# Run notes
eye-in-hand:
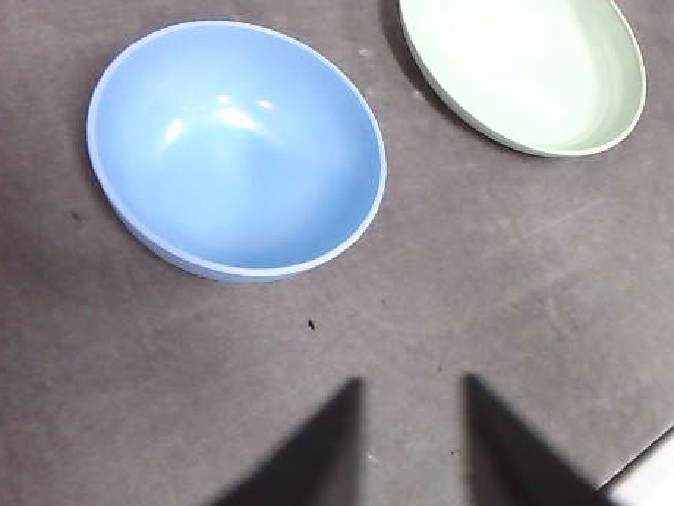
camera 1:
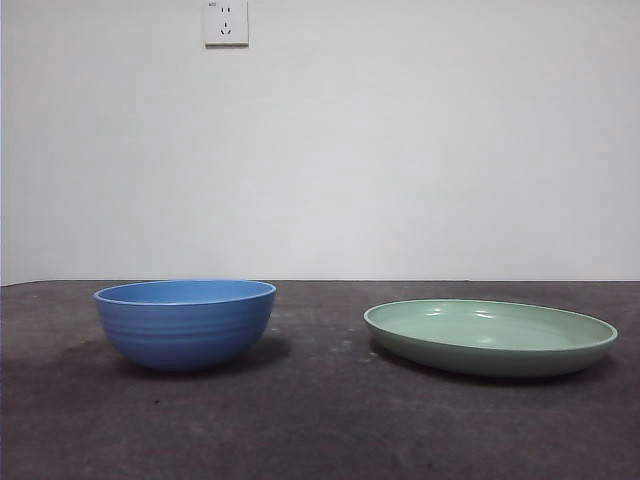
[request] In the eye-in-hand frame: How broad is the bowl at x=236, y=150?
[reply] 5 inches
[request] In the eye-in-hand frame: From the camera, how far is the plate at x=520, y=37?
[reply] 19 inches
